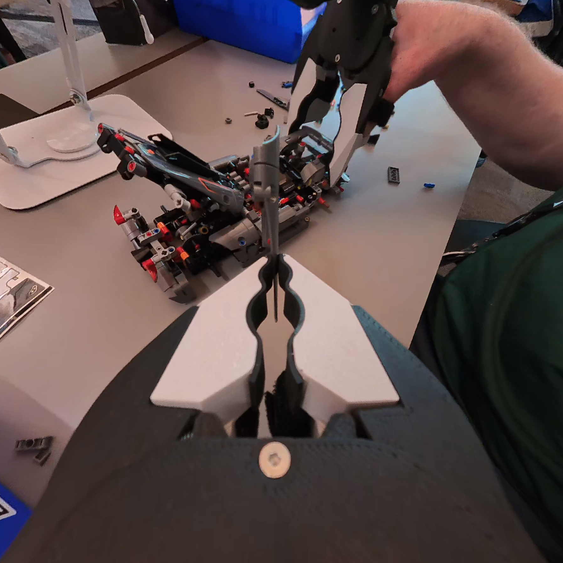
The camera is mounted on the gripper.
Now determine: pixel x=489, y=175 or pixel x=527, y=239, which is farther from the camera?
pixel x=489, y=175
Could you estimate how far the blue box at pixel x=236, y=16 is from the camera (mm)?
486
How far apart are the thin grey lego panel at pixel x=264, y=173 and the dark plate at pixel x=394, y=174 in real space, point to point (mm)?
335
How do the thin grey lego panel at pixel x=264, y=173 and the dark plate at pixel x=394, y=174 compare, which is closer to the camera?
thin grey lego panel
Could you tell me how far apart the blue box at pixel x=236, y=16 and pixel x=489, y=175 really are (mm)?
1778
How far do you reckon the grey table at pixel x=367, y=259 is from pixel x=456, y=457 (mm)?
270
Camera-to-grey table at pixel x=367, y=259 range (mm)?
308
